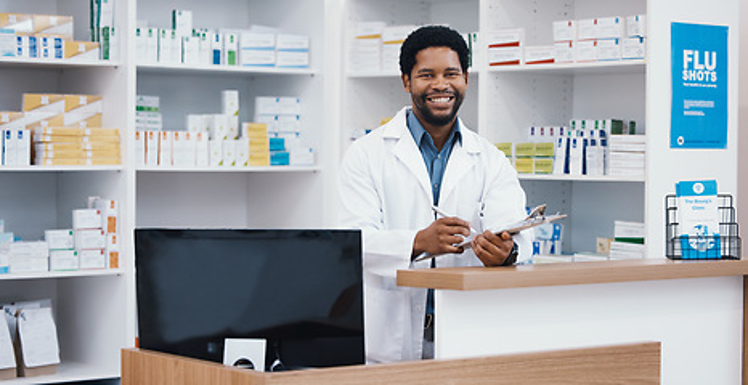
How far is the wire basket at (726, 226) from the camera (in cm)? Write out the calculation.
Edge pixels: (664, 229), (739, 229)
Actual size ≈ 20.0 cm
Size in the image = 739 − 664 = 75 px
Focal length ≈ 1080 px
Distance = focal length × actual size / size in the image = 1080 × 20.0 / 75 = 288.0 cm
